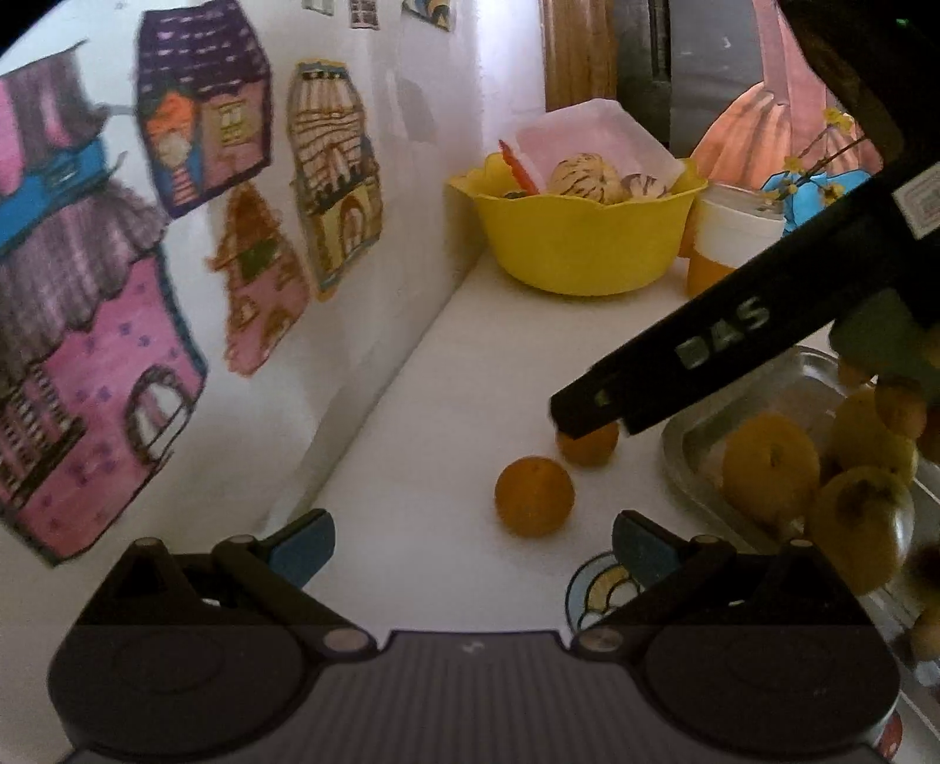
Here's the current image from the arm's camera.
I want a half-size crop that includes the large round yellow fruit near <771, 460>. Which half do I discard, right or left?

left

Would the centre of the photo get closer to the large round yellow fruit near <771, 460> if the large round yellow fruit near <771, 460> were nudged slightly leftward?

yes

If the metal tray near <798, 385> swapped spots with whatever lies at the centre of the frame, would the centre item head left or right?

right

